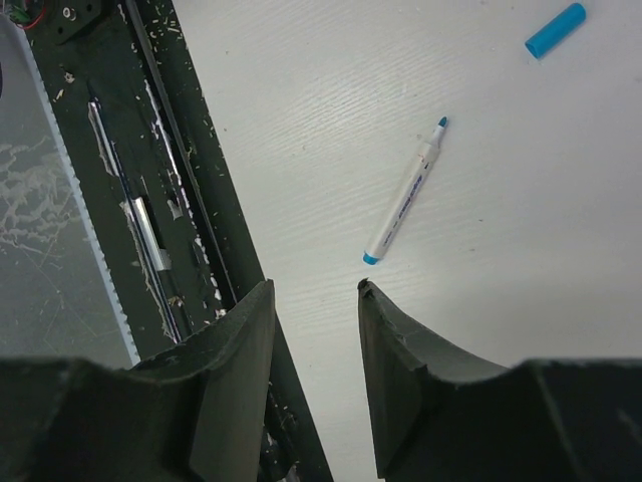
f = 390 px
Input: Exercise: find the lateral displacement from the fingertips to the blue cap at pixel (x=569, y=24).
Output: The horizontal offset in the image from the tool tip to the blue cap at pixel (x=569, y=24) is 0.145 meters right.
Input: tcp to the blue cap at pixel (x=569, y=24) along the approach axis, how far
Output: Projected onto the approach axis, the distance from the fingertips to the blue cap at pixel (x=569, y=24) comes to 0.155 meters.
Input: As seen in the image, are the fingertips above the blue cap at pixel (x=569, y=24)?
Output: No.
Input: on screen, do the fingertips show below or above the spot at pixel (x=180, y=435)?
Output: The fingertips appear above the spot at pixel (x=180, y=435) in the picture.
